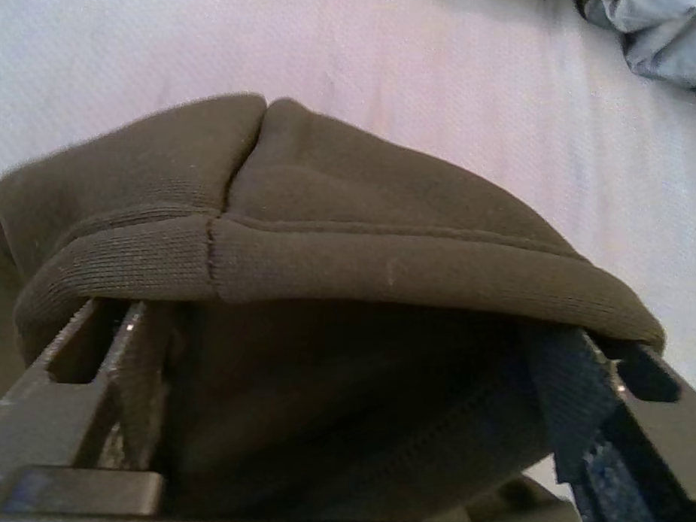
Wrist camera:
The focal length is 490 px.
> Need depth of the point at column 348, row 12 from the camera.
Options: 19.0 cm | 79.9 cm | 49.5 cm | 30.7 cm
49.5 cm
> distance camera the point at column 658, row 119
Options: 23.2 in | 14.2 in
23.2 in
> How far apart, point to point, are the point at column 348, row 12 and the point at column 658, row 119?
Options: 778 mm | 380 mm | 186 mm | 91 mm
380 mm
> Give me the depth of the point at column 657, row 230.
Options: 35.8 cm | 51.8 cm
51.8 cm
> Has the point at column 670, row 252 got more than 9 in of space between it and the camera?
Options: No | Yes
Yes
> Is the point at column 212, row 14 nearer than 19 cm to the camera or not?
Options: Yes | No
No
